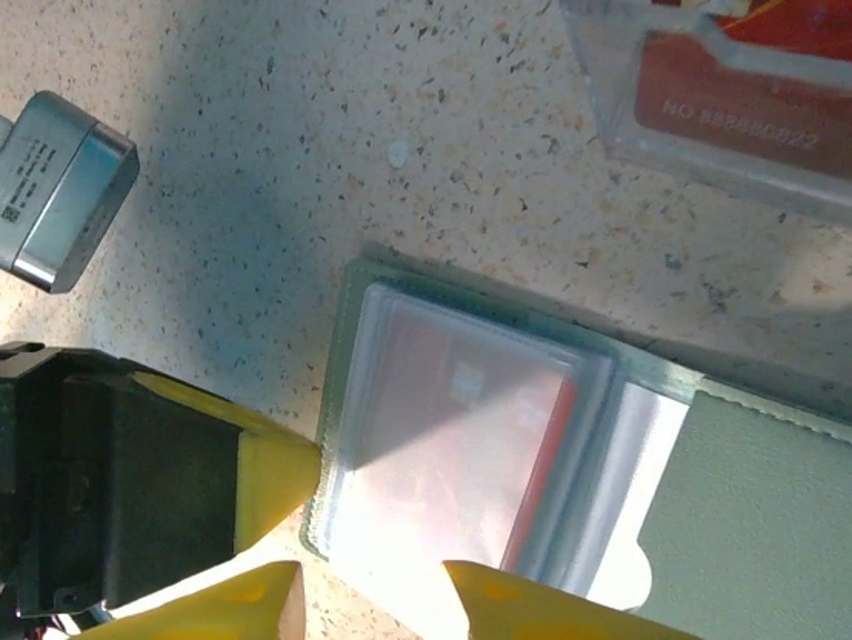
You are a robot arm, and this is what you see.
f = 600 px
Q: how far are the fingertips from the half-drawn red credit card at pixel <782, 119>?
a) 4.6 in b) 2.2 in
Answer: a)
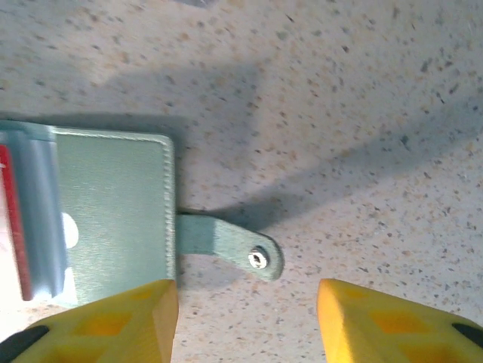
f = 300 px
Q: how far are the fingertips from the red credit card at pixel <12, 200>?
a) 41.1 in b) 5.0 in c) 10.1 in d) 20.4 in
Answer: b)
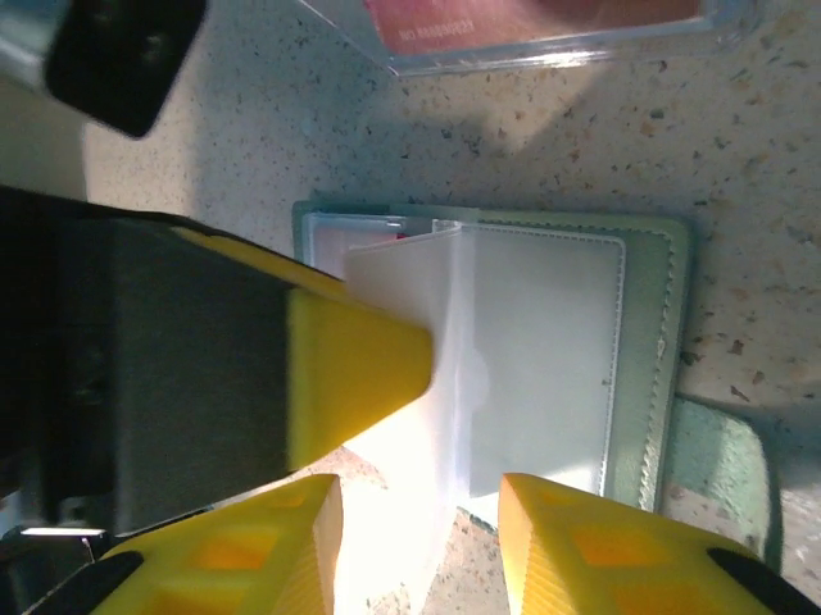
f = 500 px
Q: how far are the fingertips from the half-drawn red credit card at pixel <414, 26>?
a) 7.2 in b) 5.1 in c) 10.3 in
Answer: b)
